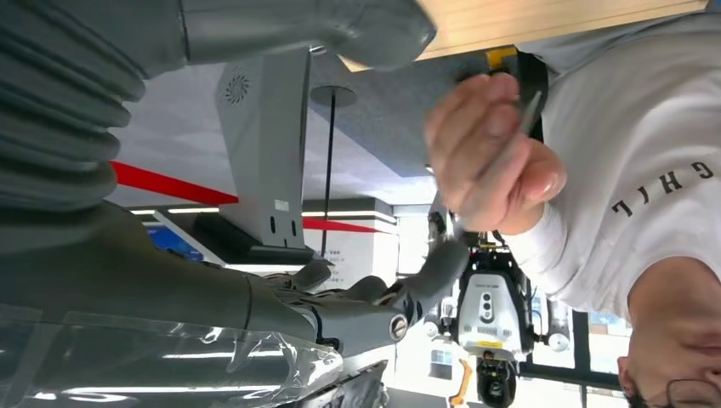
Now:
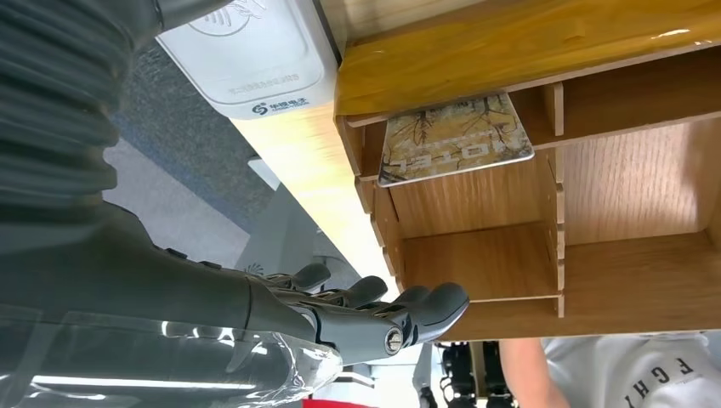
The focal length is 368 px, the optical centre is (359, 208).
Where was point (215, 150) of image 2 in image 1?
out of view
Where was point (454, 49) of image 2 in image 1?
out of view
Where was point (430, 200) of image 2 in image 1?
out of view
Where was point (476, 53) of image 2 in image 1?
out of view
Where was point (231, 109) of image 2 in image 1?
out of view
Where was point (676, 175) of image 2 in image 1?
out of view
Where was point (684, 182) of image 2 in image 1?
out of view
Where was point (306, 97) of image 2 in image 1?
out of view
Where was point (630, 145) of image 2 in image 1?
out of view
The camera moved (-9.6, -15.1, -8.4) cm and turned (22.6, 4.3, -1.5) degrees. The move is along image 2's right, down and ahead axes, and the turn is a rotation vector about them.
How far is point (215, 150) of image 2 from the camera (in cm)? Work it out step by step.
In image 1: out of view, so can't triangulate
Depth by eye ≈ 146.1 cm
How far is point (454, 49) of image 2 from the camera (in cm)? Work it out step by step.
In image 1: out of view, so can't triangulate
Depth by eye ≈ 17.4 cm
